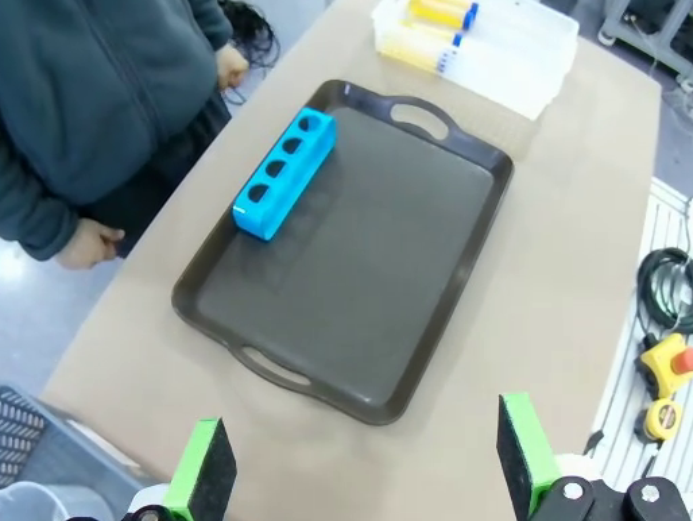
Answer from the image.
[INFO] real distance the spot at (572,196) to the spot at (401,3): 40.8cm
[INFO] real distance the spot at (155,42) to the spot at (283,249): 31.4cm
[INFO] real distance the spot at (35,47) to the spot at (184,400): 43.0cm
[INFO] the spot at (401,3) camera depth: 72.8cm
[INFO] distance from camera to the spot at (588,166): 66.2cm
[INFO] camera range to the spot at (283,249): 57.9cm
[INFO] the spot at (155,42)-the spot at (572,196) closer to camera: The spot at (155,42)
[INFO] the spot at (184,400) depth from viewpoint: 50.6cm
